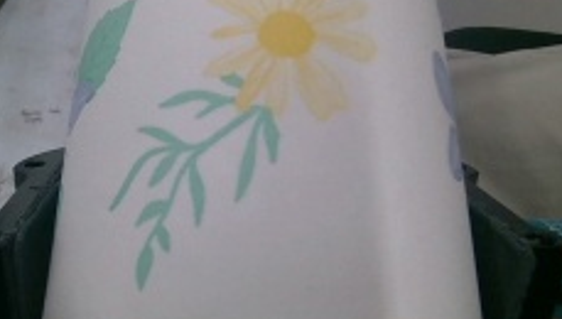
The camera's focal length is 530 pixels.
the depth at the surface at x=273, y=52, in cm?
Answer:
approx. 6.9 centimeters
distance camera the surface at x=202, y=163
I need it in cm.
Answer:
approx. 6.4 centimeters
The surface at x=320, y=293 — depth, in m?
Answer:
approx. 0.061 meters
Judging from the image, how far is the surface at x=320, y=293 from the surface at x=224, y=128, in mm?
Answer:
approx. 22 millimeters
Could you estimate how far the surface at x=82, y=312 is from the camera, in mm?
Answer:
approx. 62 millimeters
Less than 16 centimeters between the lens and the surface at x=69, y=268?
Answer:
yes
